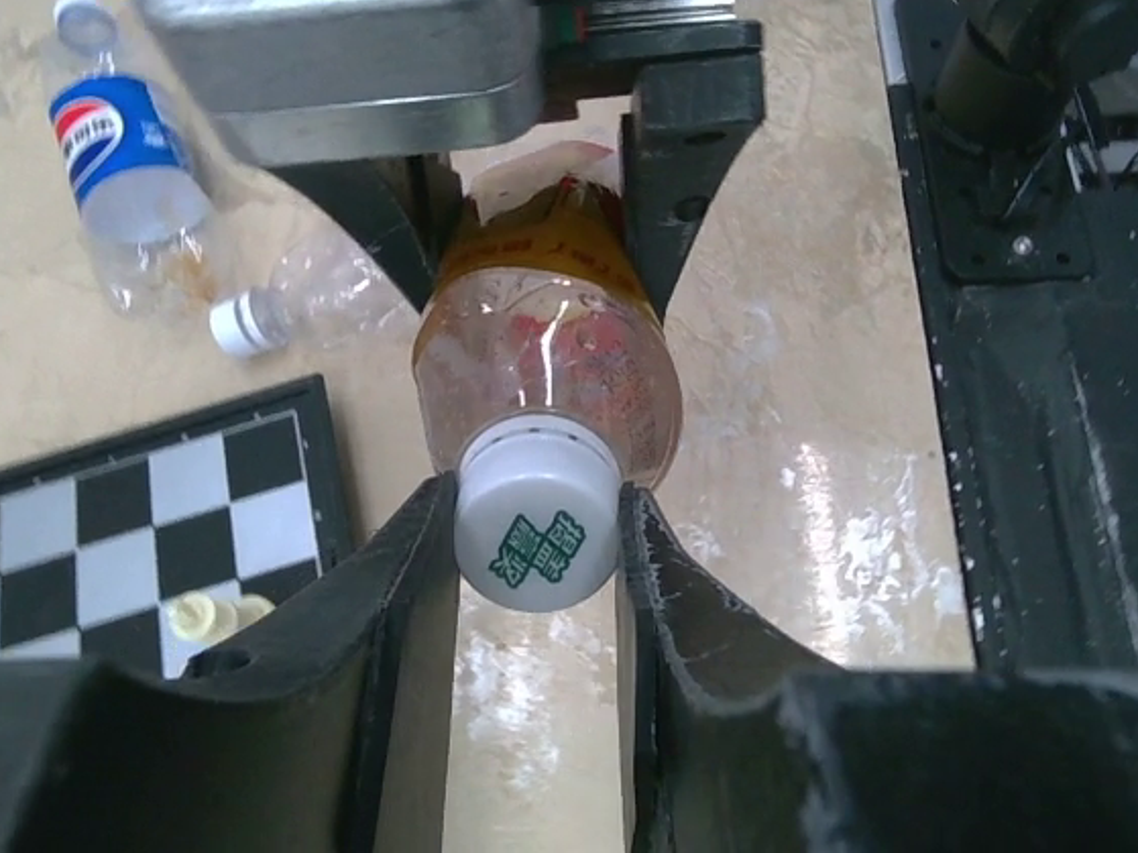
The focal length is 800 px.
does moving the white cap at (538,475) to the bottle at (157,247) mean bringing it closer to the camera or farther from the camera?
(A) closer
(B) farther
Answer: B
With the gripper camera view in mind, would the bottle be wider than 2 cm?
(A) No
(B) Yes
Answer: B
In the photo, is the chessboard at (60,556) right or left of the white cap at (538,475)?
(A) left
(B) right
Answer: A
